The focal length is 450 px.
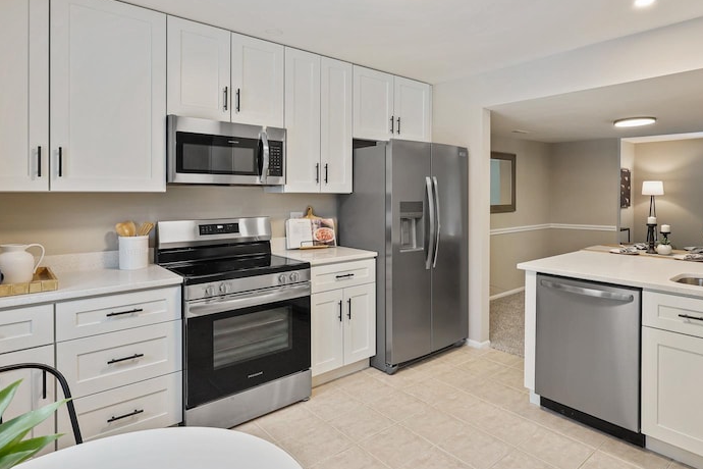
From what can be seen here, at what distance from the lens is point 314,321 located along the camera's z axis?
323cm

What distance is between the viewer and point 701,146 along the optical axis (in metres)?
6.58

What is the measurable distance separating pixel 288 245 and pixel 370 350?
1.03 m

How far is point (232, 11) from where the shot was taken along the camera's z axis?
267cm

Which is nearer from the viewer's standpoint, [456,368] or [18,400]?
[18,400]

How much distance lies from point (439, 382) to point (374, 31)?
251cm

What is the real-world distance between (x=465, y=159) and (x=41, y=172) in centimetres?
291

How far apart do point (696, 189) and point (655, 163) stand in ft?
2.45

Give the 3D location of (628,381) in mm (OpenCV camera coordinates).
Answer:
(1512, 799, 2346)

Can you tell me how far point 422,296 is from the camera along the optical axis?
3617mm

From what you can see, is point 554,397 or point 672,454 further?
point 554,397

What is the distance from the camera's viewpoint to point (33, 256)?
2.60 meters

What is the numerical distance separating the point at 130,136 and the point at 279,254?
134cm

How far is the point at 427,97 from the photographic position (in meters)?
4.13

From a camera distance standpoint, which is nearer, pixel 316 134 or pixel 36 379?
pixel 36 379

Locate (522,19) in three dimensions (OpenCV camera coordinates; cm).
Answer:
(105, -132, 254)

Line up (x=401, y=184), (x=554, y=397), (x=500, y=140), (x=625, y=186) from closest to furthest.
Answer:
(x=554, y=397) → (x=401, y=184) → (x=500, y=140) → (x=625, y=186)

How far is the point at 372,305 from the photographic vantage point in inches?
139

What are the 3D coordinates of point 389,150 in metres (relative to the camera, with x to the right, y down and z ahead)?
(0.30, -0.65, 3.35)

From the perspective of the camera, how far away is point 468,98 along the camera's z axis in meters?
3.86

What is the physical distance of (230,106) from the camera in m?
3.03

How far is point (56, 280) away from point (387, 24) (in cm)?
229

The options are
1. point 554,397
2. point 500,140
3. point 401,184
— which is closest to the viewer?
point 554,397
